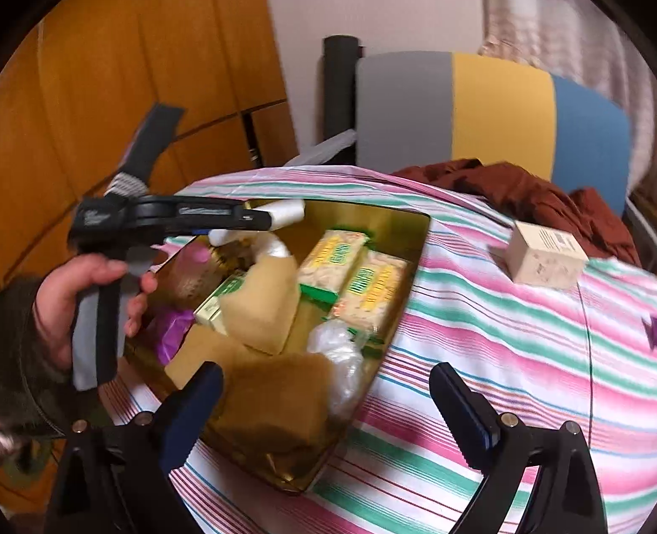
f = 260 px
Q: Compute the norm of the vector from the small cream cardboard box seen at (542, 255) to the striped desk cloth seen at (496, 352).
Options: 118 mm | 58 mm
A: 118 mm
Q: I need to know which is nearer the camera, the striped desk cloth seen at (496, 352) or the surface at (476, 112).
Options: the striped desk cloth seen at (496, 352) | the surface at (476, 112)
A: the striped desk cloth seen at (496, 352)
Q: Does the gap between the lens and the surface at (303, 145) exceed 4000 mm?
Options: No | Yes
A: No
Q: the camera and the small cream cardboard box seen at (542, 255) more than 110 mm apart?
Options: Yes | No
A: Yes
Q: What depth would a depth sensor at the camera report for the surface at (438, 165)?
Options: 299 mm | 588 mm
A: 588 mm
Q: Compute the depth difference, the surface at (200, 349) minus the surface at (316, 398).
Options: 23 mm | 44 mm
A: 44 mm
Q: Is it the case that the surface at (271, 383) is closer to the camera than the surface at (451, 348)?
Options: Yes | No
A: Yes
